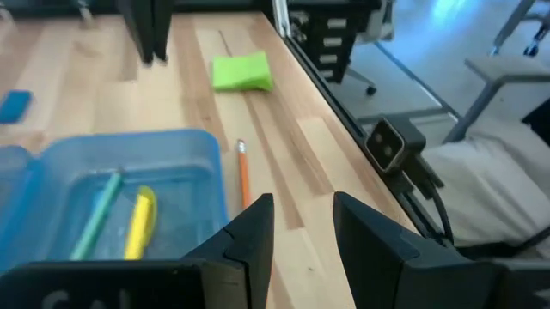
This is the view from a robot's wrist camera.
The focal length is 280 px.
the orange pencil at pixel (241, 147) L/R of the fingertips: Left
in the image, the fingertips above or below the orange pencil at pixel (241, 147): Below
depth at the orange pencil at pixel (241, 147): 297mm
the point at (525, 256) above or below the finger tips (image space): Below
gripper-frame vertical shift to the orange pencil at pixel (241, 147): 36mm down
